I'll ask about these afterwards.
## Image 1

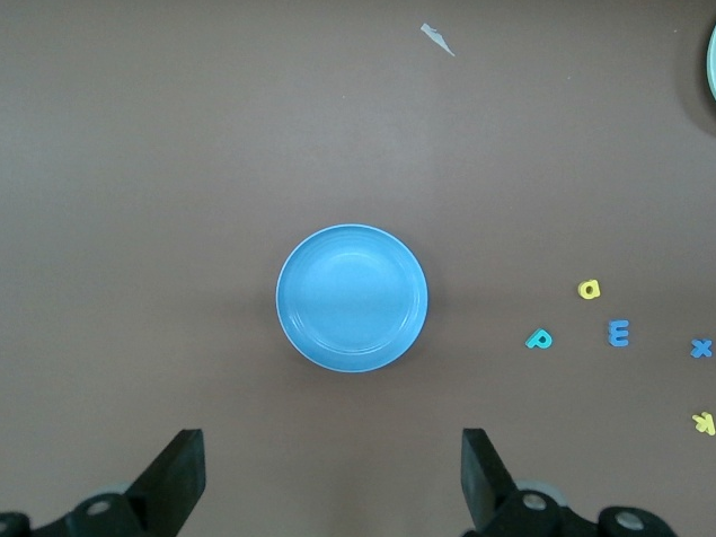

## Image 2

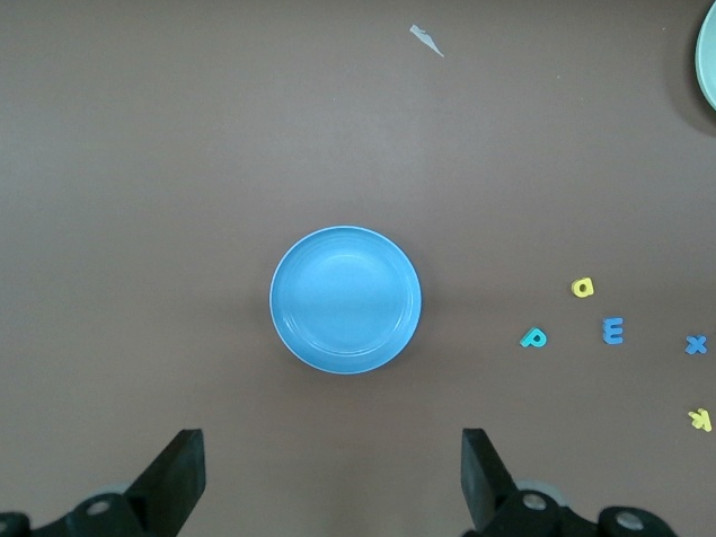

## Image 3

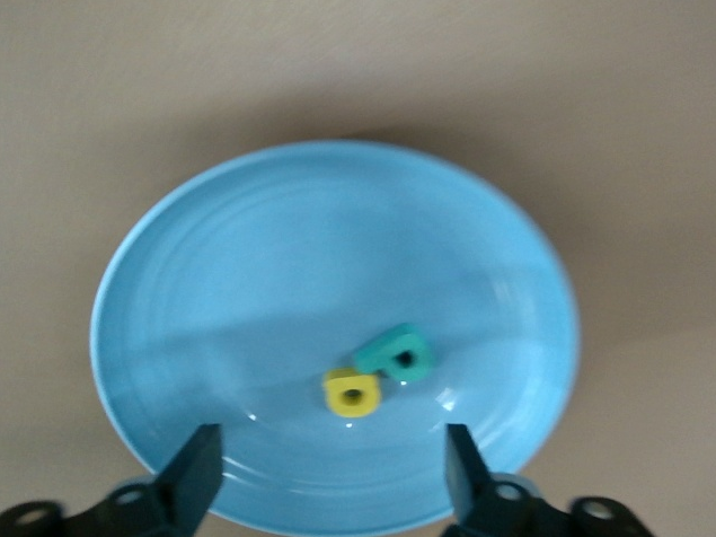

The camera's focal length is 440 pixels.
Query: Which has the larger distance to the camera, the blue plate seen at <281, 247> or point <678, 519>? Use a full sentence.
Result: In this photo, of the blue plate seen at <281, 247> and point <678, 519>, the more distant one is point <678, 519>.
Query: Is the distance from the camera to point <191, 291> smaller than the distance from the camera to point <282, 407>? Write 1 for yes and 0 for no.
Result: 1
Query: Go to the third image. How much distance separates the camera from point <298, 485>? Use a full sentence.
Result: As far as I can tell, point <298, 485> is 21.8 cm from the camera.
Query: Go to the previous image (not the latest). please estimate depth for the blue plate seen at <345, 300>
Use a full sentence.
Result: The blue plate seen at <345, 300> is at a depth of 58.9 cm.
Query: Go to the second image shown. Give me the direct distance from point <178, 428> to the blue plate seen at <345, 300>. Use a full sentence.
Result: Measured point to point, point <178, 428> and the blue plate seen at <345, 300> are 30.6 cm apart.
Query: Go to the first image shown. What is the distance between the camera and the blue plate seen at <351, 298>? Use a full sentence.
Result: The range from the camera to the blue plate seen at <351, 298> is 58.8 cm.
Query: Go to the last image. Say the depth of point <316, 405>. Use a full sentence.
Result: Point <316, 405> is at a depth of 20.7 cm.
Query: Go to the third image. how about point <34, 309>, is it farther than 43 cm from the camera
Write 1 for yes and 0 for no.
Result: 0
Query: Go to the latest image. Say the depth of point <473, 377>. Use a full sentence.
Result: As far as I can tell, point <473, 377> is 20.2 cm from the camera.
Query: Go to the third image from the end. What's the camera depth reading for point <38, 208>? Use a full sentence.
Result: The depth of point <38, 208> is 58.4 cm.
